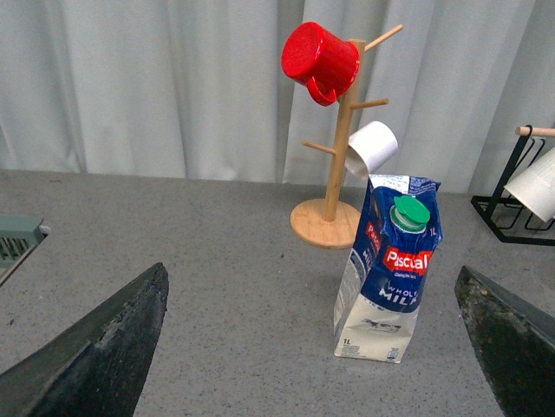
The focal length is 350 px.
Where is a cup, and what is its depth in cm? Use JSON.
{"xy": [373, 143], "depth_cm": 51.0}
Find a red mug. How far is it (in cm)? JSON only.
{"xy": [318, 60], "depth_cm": 38.5}
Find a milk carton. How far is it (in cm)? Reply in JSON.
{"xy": [397, 239], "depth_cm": 28.6}
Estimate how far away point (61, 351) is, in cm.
6.5
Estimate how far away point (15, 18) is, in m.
0.552
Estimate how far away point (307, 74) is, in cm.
39.6
